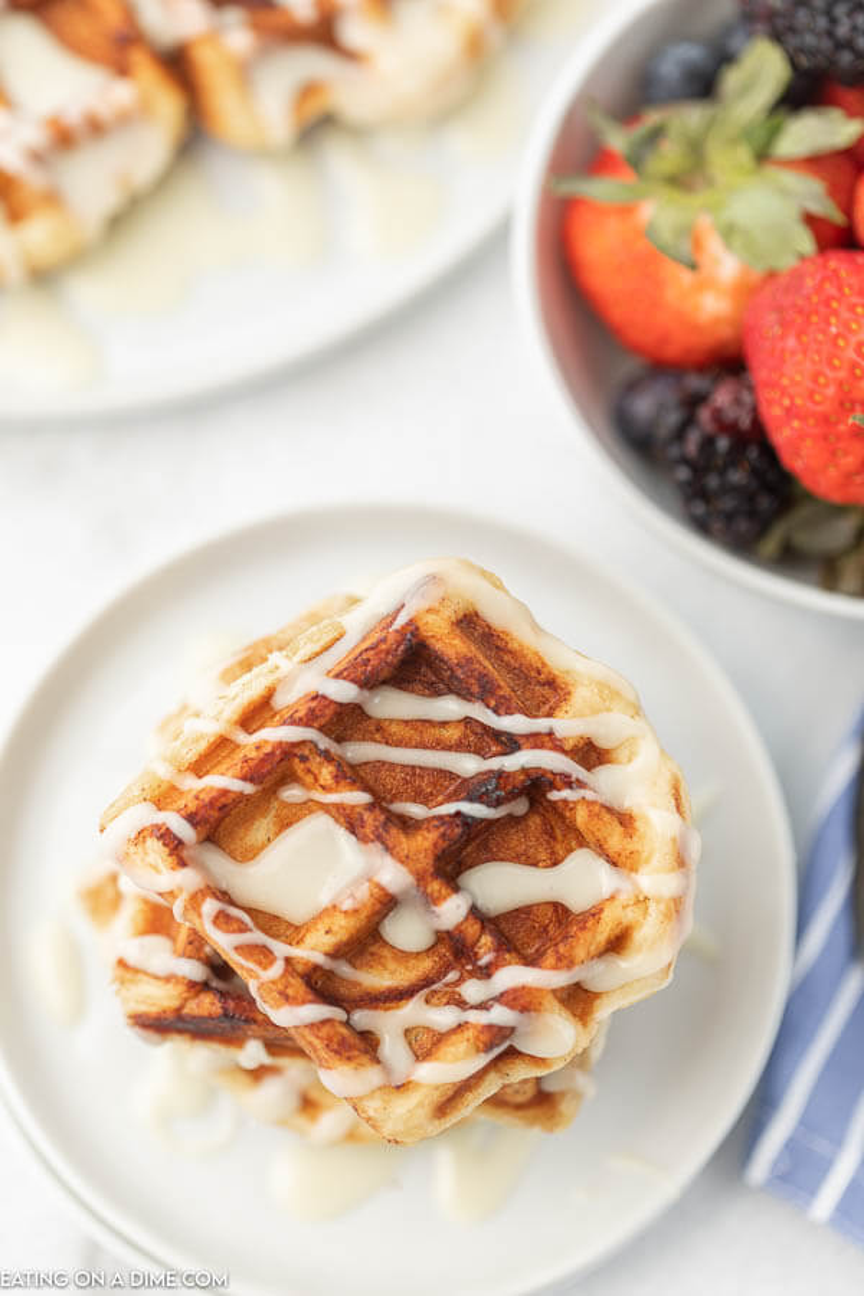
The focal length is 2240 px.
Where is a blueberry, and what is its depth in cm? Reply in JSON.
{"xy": [653, 409], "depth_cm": 39.3}
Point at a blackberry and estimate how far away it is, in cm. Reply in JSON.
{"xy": [727, 484], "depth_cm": 38.3}
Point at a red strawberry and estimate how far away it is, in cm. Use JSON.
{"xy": [657, 281], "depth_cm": 38.6}
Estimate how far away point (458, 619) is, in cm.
34.0
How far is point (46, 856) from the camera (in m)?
0.40
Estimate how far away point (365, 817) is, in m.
0.34
